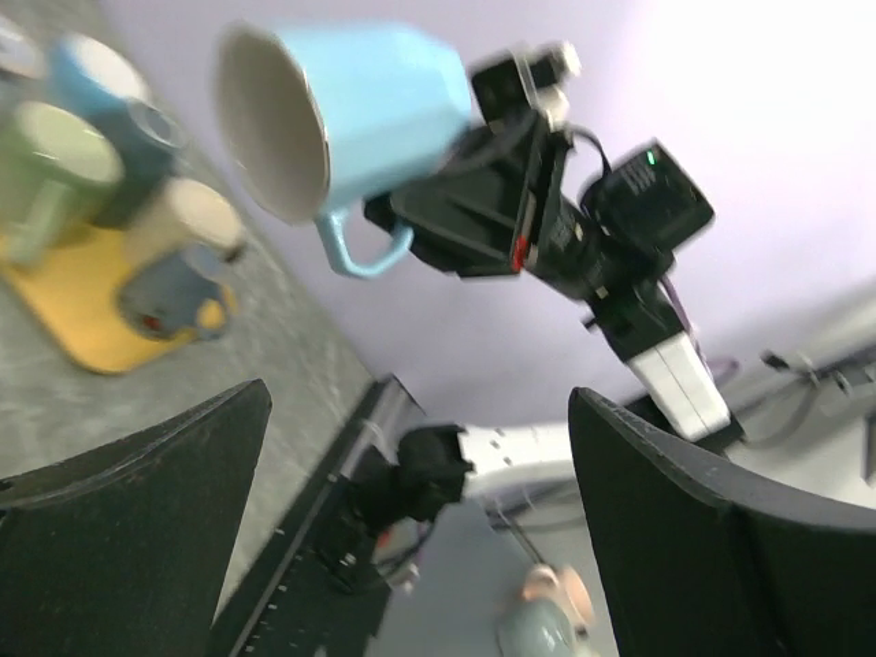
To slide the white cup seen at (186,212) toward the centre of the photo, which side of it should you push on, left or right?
Left
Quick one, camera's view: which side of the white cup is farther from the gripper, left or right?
Left
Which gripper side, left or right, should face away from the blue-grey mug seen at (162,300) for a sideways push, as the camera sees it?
Right
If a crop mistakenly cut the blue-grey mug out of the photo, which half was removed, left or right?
Left
